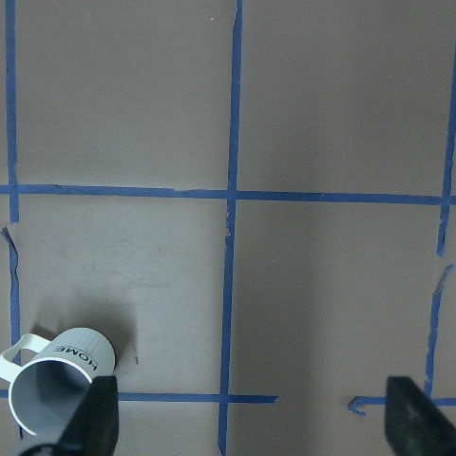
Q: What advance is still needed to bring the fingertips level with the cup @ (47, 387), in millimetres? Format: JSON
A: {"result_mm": 299}
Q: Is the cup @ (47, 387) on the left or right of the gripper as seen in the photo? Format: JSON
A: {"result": "left"}
